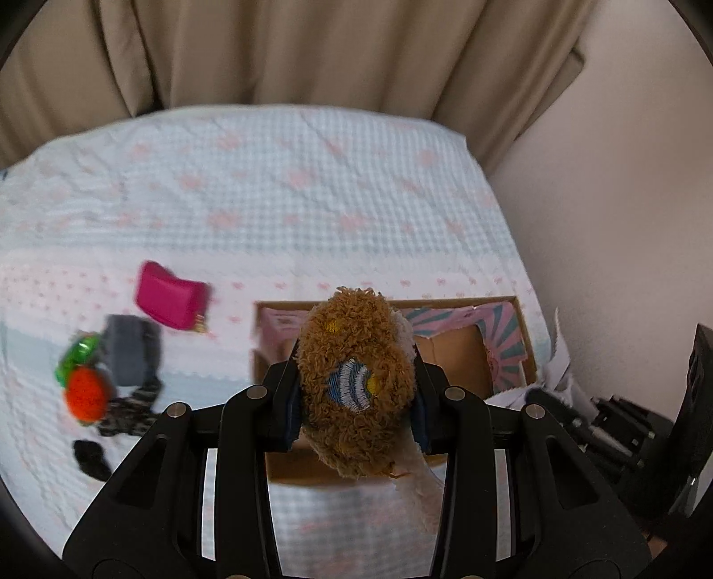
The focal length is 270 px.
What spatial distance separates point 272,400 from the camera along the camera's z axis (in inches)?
2.93

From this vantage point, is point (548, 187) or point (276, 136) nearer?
point (276, 136)

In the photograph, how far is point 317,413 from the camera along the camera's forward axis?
85 millimetres

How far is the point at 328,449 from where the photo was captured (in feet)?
0.274

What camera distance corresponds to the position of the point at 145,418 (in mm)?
228

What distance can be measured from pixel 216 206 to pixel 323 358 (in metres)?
0.386

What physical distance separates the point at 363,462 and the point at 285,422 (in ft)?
0.120

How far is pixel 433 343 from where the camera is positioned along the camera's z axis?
14.21 inches

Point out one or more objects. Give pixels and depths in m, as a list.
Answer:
- open cardboard box [508, 307]: 0.315 m
- pink pouch [172, 301]: 0.275 m
- checked bedspread [312, 201]: 0.420 m
- fuzzy brown slipper [352, 356]: 0.091 m

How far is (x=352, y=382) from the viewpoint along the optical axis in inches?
3.41

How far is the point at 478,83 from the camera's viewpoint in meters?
0.545

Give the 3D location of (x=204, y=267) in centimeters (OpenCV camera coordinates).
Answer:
(-21.0, -1.6, 34.2)

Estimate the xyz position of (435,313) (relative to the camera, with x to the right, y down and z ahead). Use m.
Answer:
(0.088, 0.038, 0.295)

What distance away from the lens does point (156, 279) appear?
27.4 centimetres

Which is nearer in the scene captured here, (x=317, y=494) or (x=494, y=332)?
(x=317, y=494)

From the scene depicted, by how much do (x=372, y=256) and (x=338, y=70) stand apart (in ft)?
1.522

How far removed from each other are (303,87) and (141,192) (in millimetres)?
438

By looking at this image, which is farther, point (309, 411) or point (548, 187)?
point (548, 187)
